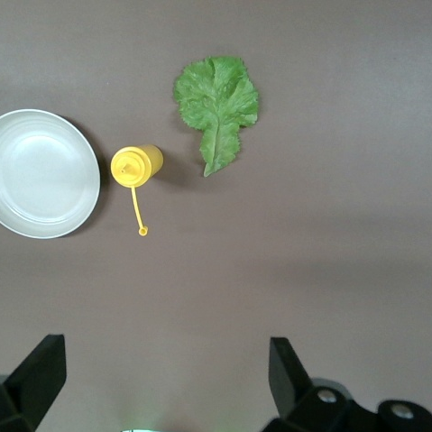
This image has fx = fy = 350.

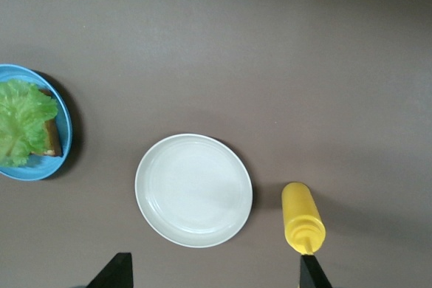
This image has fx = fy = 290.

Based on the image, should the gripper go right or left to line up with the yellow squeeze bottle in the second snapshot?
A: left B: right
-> B: right
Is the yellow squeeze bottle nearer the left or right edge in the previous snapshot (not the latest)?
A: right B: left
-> B: left
